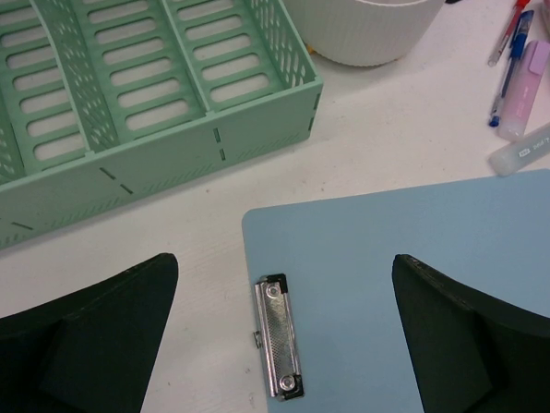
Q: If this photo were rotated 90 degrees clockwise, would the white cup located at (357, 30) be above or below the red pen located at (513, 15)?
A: Above
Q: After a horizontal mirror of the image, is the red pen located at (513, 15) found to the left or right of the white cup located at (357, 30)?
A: Left
